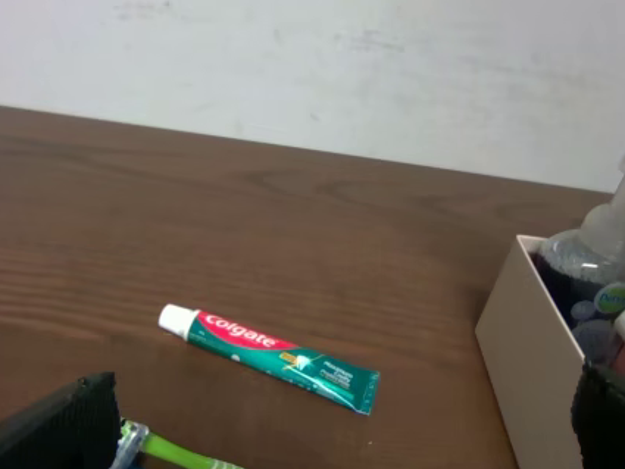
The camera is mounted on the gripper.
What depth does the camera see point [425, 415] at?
Measured from the camera, point [425, 415] is 298 mm away.
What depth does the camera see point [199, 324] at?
Measured from the camera, point [199, 324] is 312 mm away.
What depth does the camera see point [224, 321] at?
Measured from the camera, point [224, 321] is 317 mm away.
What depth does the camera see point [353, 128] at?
Measured from the camera, point [353, 128] is 595 mm away.
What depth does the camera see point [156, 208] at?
Measured from the camera, point [156, 208] is 449 mm away.
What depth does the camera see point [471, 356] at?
Measured from the camera, point [471, 356] is 346 mm away.
